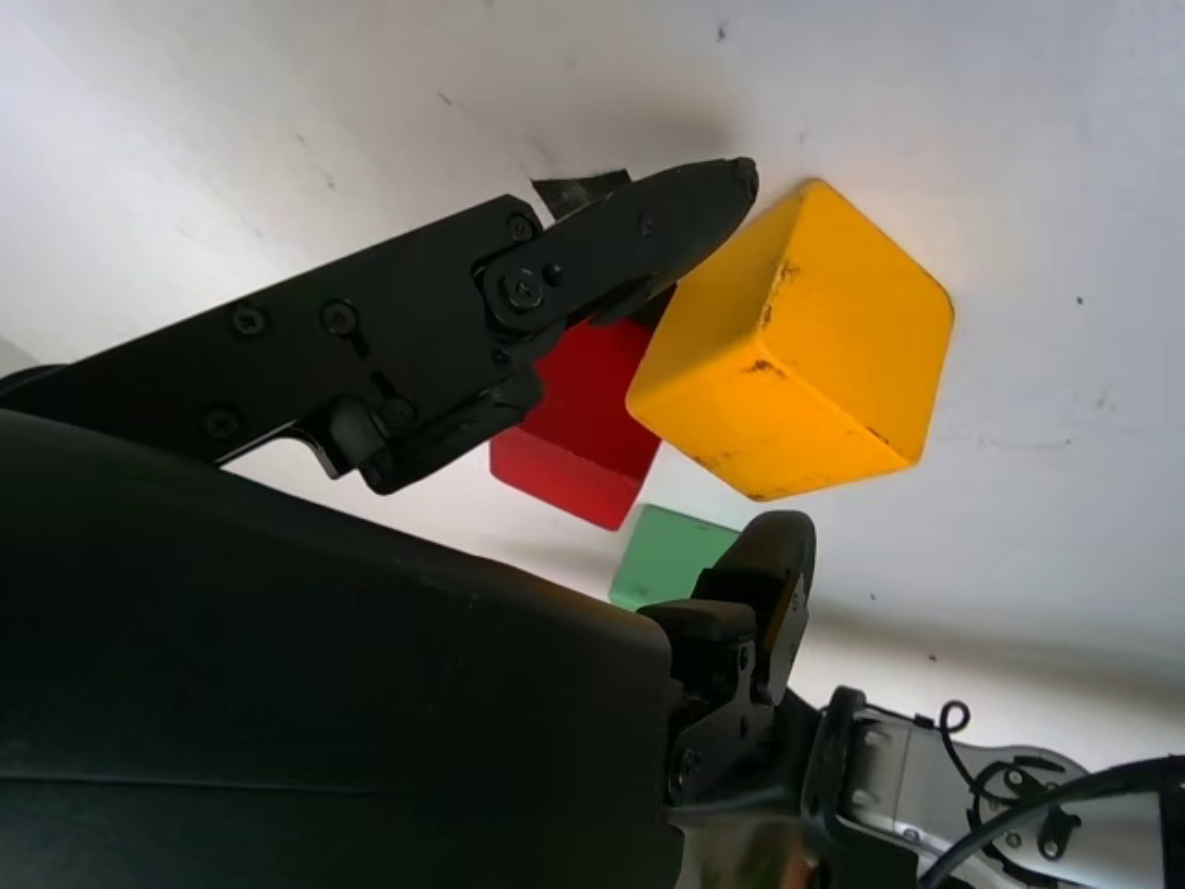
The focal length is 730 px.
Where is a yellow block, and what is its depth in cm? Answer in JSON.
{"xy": [791, 365], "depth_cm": 13.3}
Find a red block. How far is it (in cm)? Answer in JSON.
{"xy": [582, 454], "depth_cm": 19.5}
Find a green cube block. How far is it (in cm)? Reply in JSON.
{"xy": [673, 547], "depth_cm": 32.6}
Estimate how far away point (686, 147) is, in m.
0.163
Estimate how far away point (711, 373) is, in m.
0.143
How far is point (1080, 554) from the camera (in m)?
0.234
